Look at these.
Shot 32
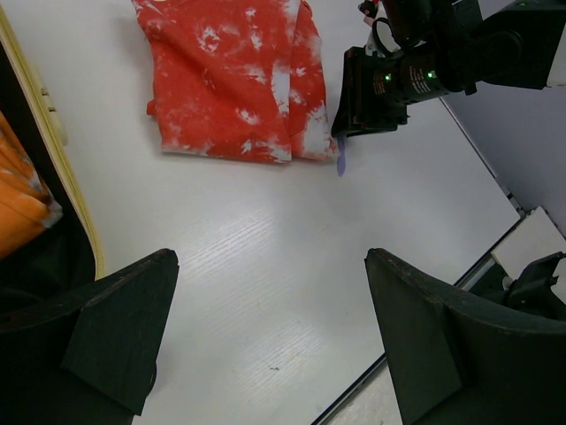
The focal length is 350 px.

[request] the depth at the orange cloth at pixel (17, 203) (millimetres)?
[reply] roughly 261 mm
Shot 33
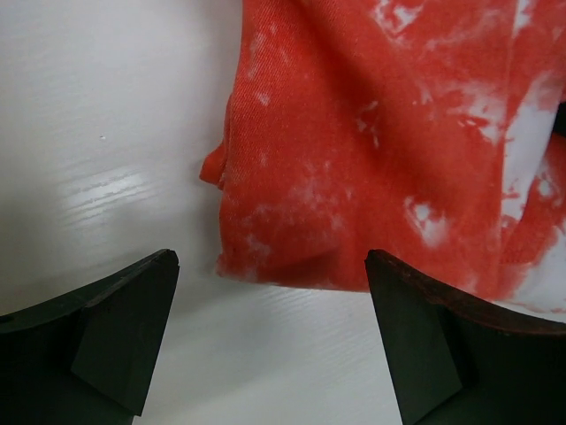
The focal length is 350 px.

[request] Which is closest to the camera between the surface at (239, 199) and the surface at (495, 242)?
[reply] the surface at (239, 199)
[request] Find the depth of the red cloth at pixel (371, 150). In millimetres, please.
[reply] roughly 167 mm
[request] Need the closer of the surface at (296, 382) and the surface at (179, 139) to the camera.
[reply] the surface at (179, 139)
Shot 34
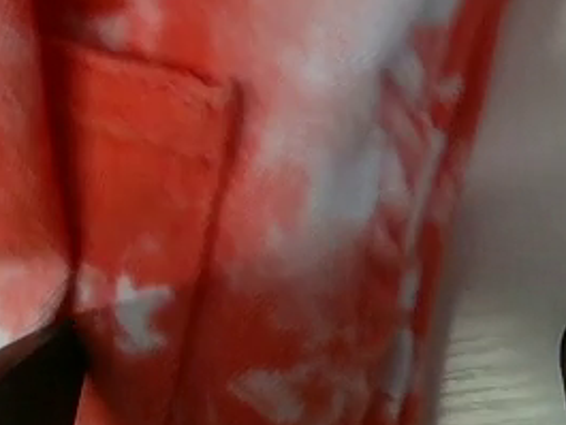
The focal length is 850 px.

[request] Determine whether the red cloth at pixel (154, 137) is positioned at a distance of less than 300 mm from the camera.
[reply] yes
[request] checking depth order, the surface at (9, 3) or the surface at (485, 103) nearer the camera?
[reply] the surface at (9, 3)
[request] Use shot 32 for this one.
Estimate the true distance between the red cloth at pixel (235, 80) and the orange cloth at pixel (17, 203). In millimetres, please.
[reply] roughly 271 mm
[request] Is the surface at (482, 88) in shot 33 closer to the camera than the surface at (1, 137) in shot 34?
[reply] no
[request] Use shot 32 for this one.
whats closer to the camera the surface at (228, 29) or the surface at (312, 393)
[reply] the surface at (312, 393)
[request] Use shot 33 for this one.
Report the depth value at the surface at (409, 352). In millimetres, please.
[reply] roughly 102 mm
